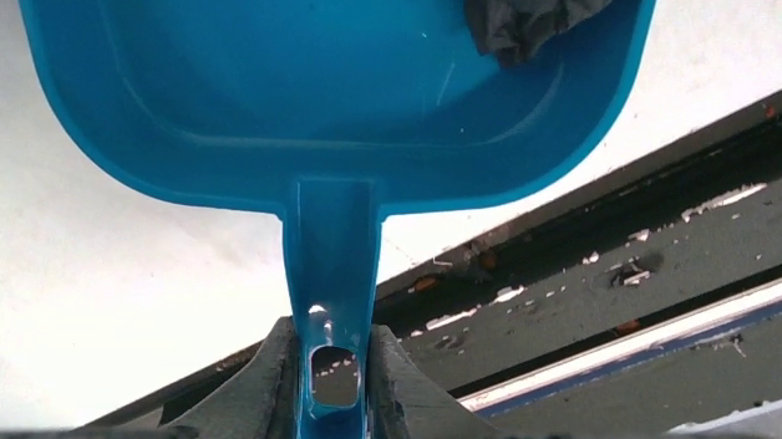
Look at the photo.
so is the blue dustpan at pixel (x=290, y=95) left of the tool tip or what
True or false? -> True
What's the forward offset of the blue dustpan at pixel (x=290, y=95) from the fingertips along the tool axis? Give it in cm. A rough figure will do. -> 3 centimeters
